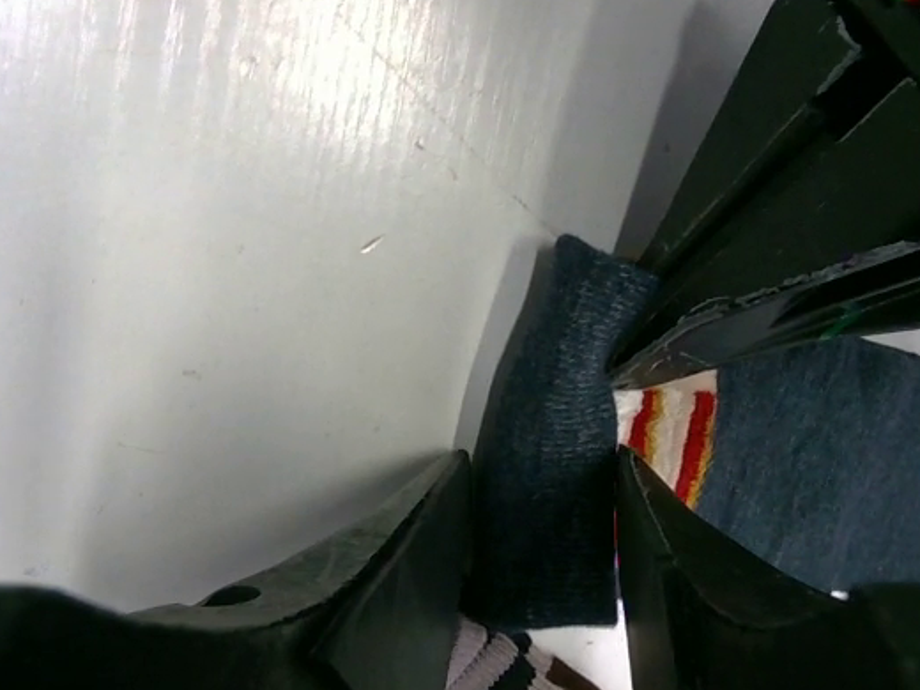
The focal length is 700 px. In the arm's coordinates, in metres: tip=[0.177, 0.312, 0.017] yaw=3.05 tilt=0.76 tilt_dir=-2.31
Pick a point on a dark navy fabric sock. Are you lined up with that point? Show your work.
Dark navy fabric sock: pixel (547, 437)
Where the gripper would land, going straight down: (539, 466)
Error right in the image ≈ 0.000 m
Error up in the image ≈ 0.008 m
Image right, in the arm's axes = (cos(yaw), sin(yaw)) = (cos(3.05), sin(3.05)) = (-0.996, 0.091)
Image up, in the arm's axes = (-sin(yaw), cos(yaw)) = (-0.091, -0.996)
Move = error right · image right + error up · image up = 0.000 · (-0.996, 0.091) + 0.008 · (-0.091, -0.996) = (-0.001, -0.008) m
Target = tip + move = (0.177, 0.312) + (-0.001, -0.008) = (0.176, 0.304) m
Length of the move = √((-0.001)² + (-0.008)²) = 0.008 m
Lined up (within 0.02 m)? 0.008 < 0.02, so yes
